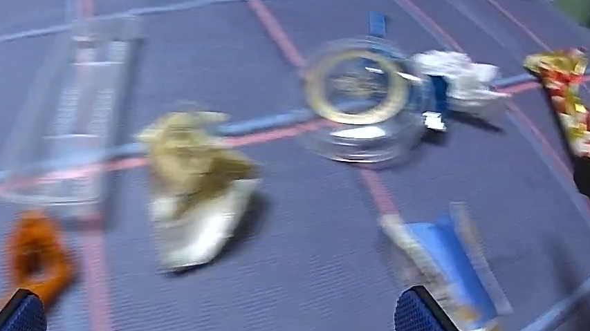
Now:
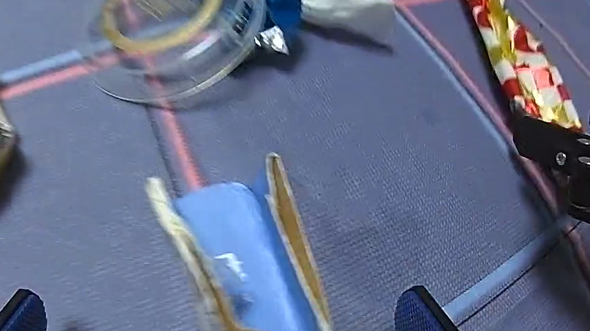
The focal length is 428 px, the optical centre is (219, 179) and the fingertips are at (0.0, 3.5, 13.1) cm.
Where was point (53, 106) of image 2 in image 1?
[274, 157]
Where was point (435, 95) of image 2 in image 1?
[534, 166]
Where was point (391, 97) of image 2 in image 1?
[507, 167]
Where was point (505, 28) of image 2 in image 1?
[576, 112]
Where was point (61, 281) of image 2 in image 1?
[314, 290]
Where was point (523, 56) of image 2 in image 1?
out of view
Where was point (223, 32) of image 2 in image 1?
[406, 114]
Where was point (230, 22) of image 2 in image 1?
[411, 107]
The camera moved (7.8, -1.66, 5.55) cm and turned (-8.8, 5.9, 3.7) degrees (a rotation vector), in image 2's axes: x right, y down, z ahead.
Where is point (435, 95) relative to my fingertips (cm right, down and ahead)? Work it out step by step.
In image 1: (534, 166)
Lens distortion: too large to triangulate
Estimated depth ≈ 19.3 cm
Right of the camera ≈ 10.9 cm
Down from the camera ≈ -4.2 cm
From the fingertips = (right, down, depth) − fingertips = (10.9, -4.2, 19.3) − (0.0, 3.5, 13.1) = (10.9, -7.7, 6.2) cm
Would closing now pinch that exact spot? no
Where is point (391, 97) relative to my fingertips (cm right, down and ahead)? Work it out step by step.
In image 1: (507, 167)
Lens distortion: too large to triangulate
Estimated depth ≈ 18.9 cm
Right of the camera ≈ 8.2 cm
Down from the camera ≈ -3.9 cm
From the fingertips = (right, down, depth) − fingertips = (8.2, -3.9, 18.9) − (0.0, 3.5, 13.1) = (8.2, -7.4, 5.8) cm
Would closing now pinch that exact spot? no
